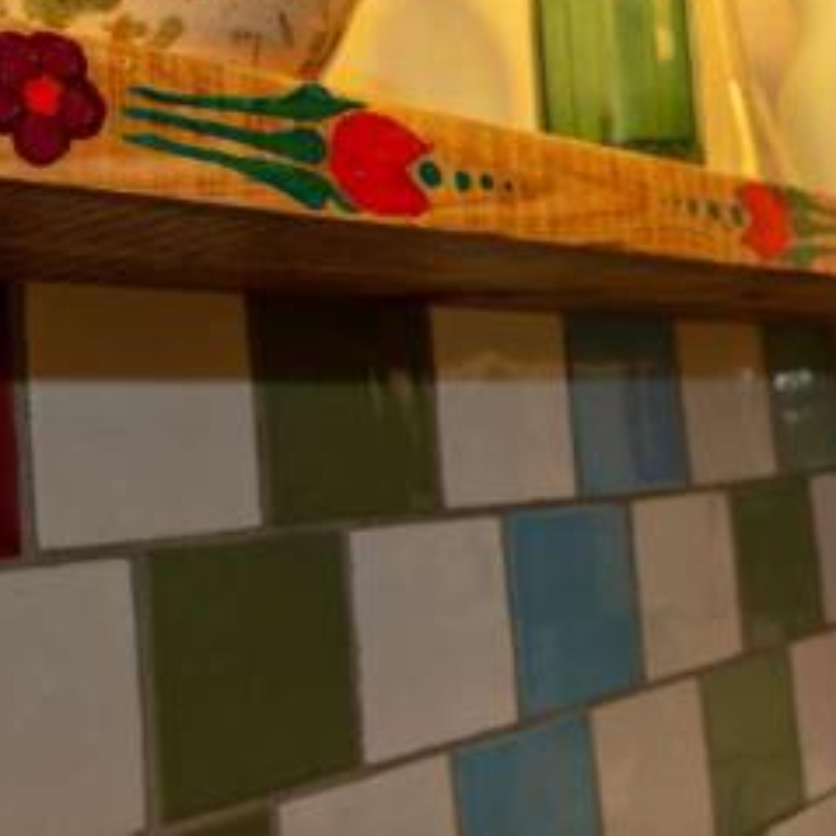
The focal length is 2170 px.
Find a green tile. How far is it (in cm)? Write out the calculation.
Pixel: (250, 669)
Opposite edges: (229, 806), (267, 540)
Size in pixels = sqrt((267 - 229)**2 + (806 - 540)**2) = 269 px
Physical size ~ 14.9 cm
Distance = focal length * physical size / size in pixels = 2170 * 14.9 / 269 = 120.2 cm
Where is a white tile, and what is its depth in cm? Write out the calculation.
Pixel: (138, 414)
Opposite edges: (106, 288), (169, 533)
Size in pixels = sqrt((169 - 106)**2 + (533 - 288)**2) = 253 px
Physical size ~ 13.7 cm
Distance = focal length * physical size / size in pixels = 2170 * 13.7 / 253 = 117.5 cm
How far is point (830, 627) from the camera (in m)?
1.731
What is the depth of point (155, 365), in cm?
118.9
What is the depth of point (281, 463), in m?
1.246
